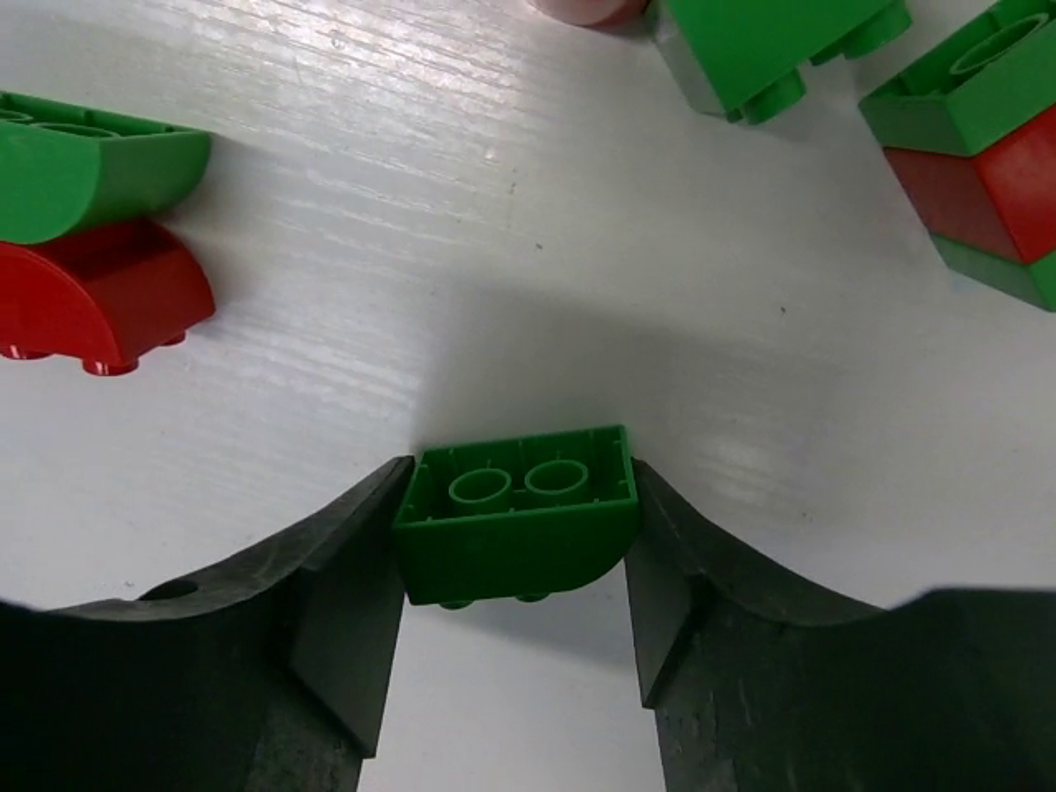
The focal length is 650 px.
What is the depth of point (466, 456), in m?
0.145
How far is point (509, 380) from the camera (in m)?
0.143
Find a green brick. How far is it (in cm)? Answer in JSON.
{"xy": [984, 81], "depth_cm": 8.7}
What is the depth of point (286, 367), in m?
0.146
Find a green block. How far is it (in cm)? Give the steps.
Pixel: (525, 518)
Opposite edges: (395, 535), (637, 504)
Size in pixels = √((637 - 395)² + (535 - 504)²) = 244 px
Real size ≈ 4.5 cm
Depth = focal length · real size / size in pixels = 650 · 4.5 / 244 = 12.0 cm
